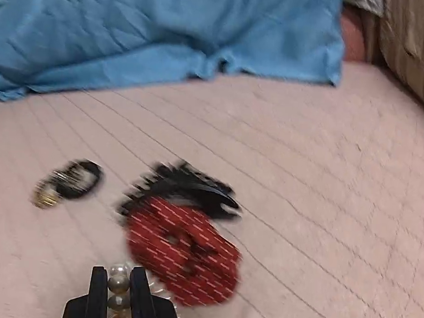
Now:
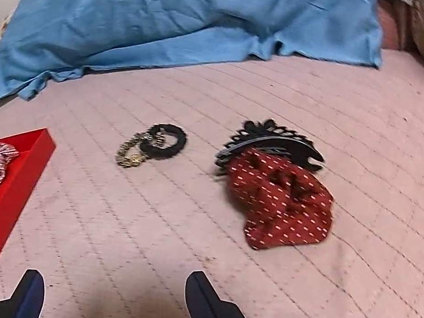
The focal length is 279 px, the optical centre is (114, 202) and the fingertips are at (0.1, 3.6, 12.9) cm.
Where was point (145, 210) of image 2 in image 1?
[50, 256]
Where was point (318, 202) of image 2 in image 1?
[218, 262]
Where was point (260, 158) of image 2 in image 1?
[161, 212]
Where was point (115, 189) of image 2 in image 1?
[27, 231]
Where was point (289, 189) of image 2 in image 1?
[186, 247]
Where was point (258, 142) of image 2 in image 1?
[167, 189]
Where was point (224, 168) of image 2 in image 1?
[127, 218]
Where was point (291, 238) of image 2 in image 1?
[188, 300]
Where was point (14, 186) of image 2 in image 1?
out of view
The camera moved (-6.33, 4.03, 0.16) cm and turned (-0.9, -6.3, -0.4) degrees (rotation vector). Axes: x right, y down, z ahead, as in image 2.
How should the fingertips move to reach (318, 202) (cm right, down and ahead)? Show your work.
Match in image 1: (218, 262)
Lens distortion: too large to triangulate
Depth by eye ≈ 17.0 cm
Right of the camera ≈ 15.5 cm
Down from the camera ≈ -0.1 cm
Offset = (right, down, depth) - fingertips = (15.5, -0.1, 17.0) - (0.1, 3.6, 12.9) = (15.4, -3.7, 4.1) cm
Would the fingertips close on that exact spot? no
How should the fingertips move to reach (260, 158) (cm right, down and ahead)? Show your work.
Match in image 1: (161, 212)
Lens distortion: too large to triangulate
Depth by eye ≈ 20.7 cm
Right of the camera ≈ 12.2 cm
Down from the camera ≈ -3.7 cm
Offset = (right, down, depth) - fingertips = (12.2, -3.7, 20.7) - (0.1, 3.6, 12.9) = (12.1, -7.3, 7.8) cm
Would the fingertips close on that exact spot? no
